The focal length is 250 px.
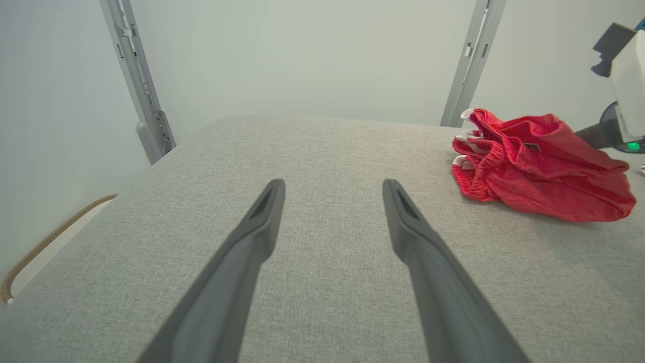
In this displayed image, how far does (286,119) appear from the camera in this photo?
1.645 ft

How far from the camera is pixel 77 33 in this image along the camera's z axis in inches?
19.96

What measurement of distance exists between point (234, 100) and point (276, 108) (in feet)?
0.471

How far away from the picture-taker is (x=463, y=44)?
0.668 meters

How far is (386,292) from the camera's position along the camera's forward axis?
0.676 ft

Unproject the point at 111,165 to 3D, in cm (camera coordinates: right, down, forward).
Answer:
(-55.7, -2.4, 63.5)

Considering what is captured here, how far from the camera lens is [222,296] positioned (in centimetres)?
6.1

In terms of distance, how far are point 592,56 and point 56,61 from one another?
131.9 cm

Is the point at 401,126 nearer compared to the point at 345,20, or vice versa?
the point at 401,126

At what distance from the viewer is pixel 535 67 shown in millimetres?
675

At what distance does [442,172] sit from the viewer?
0.336 meters

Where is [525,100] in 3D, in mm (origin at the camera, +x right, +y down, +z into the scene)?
(623, -225, 728)

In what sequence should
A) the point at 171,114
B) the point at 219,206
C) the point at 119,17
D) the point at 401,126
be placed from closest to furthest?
the point at 219,206, the point at 401,126, the point at 119,17, the point at 171,114

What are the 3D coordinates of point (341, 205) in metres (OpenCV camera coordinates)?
(0.023, 0.036, 0.279)

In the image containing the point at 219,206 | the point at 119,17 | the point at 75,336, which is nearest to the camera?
the point at 75,336

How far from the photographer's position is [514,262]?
8.90 inches

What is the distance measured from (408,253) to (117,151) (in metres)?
0.825

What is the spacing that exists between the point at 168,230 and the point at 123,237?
4.6cm

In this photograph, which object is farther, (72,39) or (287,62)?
(287,62)

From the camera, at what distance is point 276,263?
0.224 m

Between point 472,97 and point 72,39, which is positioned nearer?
point 72,39

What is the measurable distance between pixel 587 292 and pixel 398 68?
0.662 m

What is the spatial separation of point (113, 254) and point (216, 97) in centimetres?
68.9
